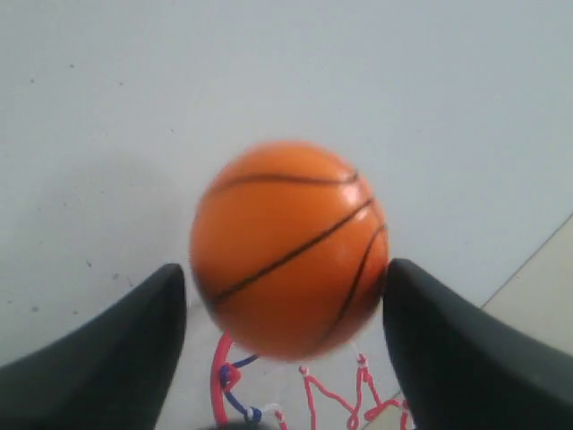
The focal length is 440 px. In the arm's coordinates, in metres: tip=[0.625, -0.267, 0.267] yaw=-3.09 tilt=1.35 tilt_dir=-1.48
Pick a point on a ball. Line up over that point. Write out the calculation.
Ball: pixel (289, 246)
Where the gripper would land: (290, 312)
Error right in the picture ~ 0.002 m
Error up in the picture ~ 0.005 m
Picture right, in the arm's axes = (cos(yaw), sin(yaw)) = (cos(-3.09), sin(-3.09)) = (-0.999, -0.052)
Picture up, in the arm's axes = (-sin(yaw), cos(yaw)) = (0.052, -0.999)
Move = error right * picture right + error up * picture up = 0.002 * (-0.999, -0.052) + 0.005 * (0.052, -0.999) = (-0.002, -0.005) m
Target = tip + move = (0.625, -0.267) + (-0.002, -0.005) = (0.623, -0.272) m
Distance to move = sqrt((-0.002)**2 + (-0.005)**2) = 0.005 m
Lined up before moving (within 0.02 m)? 0.005 < 0.02, so yes
